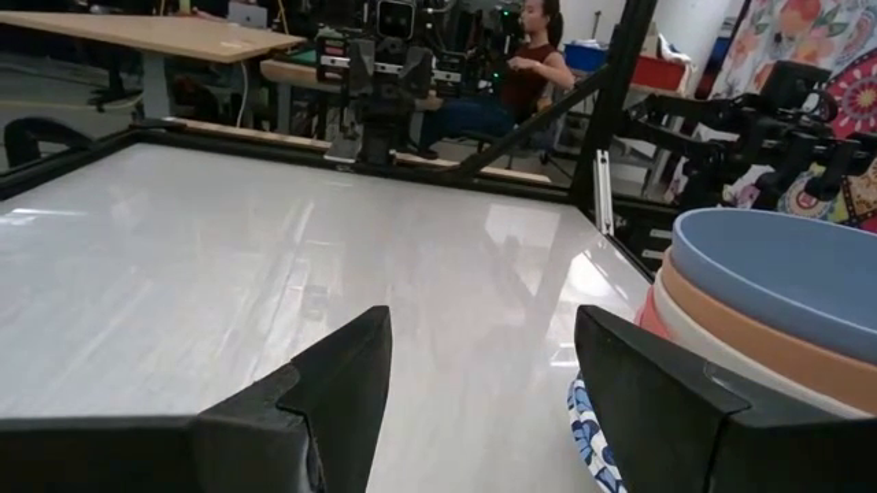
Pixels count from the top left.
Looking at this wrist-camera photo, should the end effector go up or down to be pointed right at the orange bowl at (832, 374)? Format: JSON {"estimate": "down"}
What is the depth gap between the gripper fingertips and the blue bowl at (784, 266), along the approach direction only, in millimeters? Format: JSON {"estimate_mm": 166}
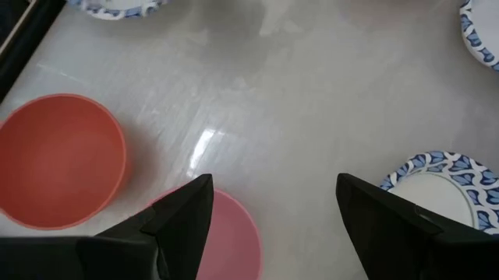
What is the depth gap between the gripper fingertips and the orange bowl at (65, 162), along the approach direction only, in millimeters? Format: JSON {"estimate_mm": 205}
